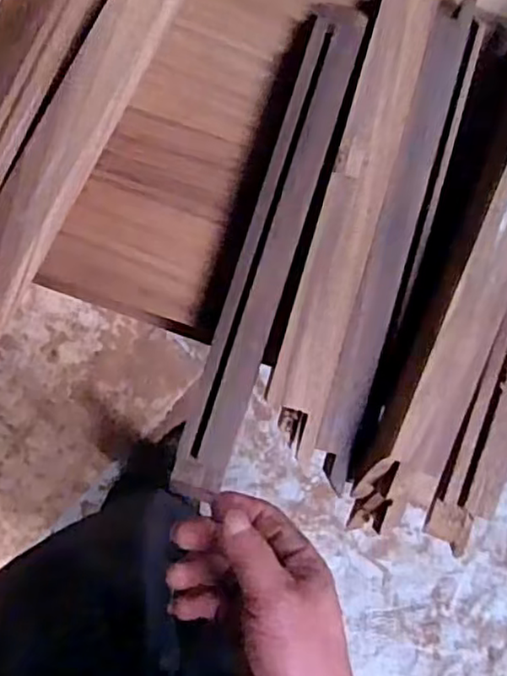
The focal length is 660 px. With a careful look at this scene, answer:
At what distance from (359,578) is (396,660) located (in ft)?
0.540

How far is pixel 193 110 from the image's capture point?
42.3cm

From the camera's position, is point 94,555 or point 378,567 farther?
point 378,567

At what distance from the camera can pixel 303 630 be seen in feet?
1.182

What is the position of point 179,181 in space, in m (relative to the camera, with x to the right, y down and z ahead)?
(-0.049, -0.103, 0.423)

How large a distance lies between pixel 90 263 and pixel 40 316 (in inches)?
33.74

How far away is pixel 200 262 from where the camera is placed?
1.386ft

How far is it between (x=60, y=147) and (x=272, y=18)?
0.167m

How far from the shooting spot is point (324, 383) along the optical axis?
1.299 feet

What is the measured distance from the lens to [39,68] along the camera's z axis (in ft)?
1.173

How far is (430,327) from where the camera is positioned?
37.6 centimetres

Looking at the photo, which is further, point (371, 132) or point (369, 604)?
point (369, 604)

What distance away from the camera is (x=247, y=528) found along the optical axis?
38.9 cm

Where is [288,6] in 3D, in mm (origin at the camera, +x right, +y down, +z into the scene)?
(24, -222, 423)

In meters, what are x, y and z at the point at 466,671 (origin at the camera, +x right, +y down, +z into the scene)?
(0.407, 0.633, 1.308)

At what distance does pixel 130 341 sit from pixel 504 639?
91.7 centimetres

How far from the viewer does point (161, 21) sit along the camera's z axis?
392 millimetres

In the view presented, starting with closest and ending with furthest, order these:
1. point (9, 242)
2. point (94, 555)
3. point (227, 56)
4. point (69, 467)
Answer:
point (9, 242) → point (227, 56) → point (94, 555) → point (69, 467)

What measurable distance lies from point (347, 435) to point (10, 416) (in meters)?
0.969

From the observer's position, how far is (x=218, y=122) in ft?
1.388

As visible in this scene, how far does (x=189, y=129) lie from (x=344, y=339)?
0.561 ft

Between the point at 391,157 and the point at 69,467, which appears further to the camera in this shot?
the point at 69,467

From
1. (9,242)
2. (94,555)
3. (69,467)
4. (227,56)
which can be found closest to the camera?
(9,242)
